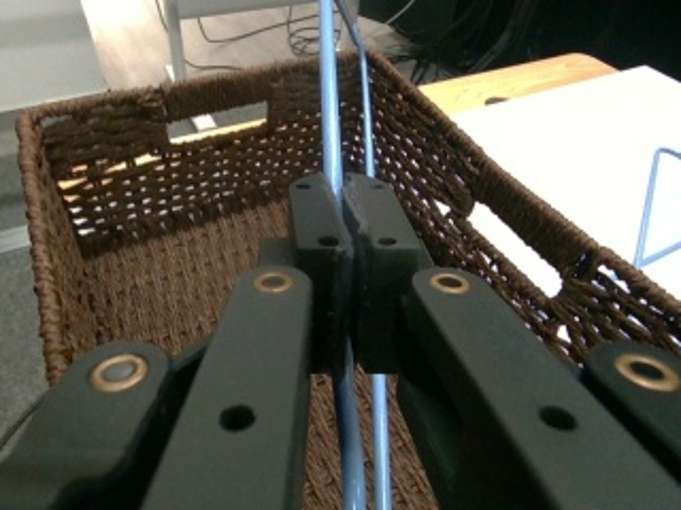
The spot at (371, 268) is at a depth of 87 millimeters.
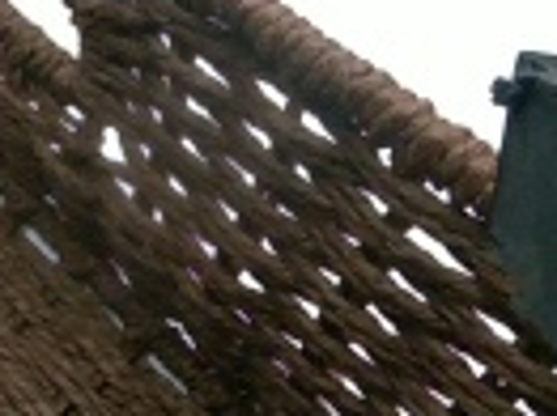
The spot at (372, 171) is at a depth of 154 millimeters.
